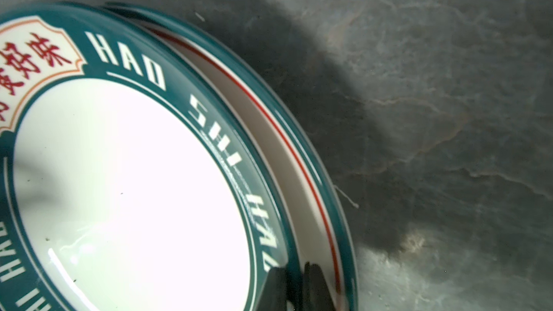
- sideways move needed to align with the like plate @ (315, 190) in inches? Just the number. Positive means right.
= +0.3
